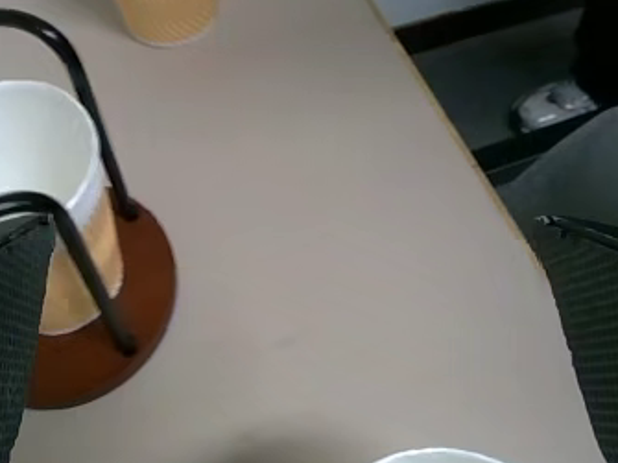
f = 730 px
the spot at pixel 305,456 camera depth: 28.4 centimetres
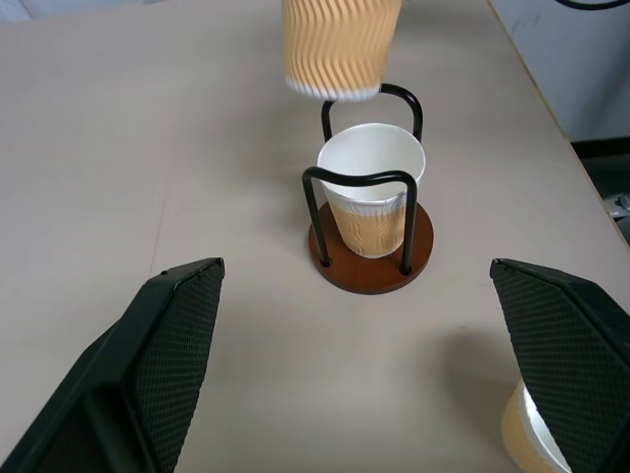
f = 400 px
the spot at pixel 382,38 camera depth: 19.6 centimetres
